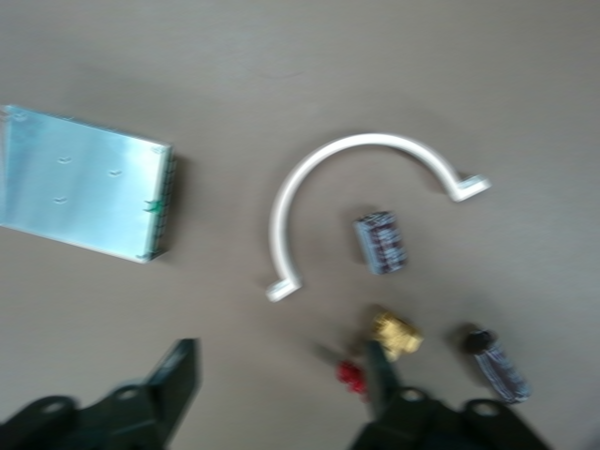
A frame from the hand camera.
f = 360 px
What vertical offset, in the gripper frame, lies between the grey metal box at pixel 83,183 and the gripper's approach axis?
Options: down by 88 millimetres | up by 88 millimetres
up by 88 millimetres

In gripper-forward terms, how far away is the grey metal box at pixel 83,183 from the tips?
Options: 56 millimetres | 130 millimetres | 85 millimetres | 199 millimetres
130 millimetres

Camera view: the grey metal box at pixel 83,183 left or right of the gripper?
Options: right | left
left

